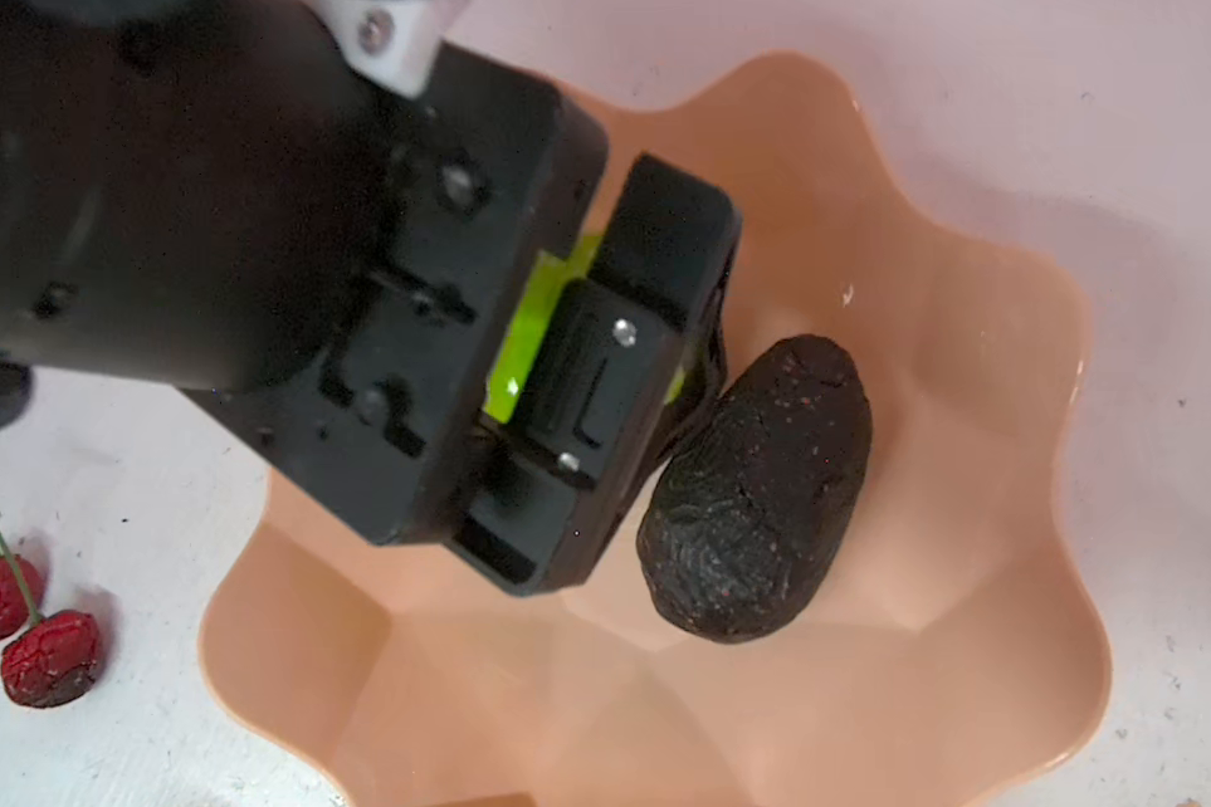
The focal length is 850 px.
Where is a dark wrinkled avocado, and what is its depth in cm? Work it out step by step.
Location: (756, 492)
Edges: (690, 631), (834, 343)
Size in pixels = sqrt((834 - 690)^2 + (631 - 343)^2) = 322 px
Physical size: about 8.7 cm
Distance from the camera = focal length * physical size / size in pixels = 850 * 8.7 / 322 = 23.0 cm
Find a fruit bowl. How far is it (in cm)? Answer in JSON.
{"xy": [623, 790], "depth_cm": 25.5}
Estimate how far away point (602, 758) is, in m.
0.262
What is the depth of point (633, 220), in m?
0.139
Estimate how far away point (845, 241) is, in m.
0.266
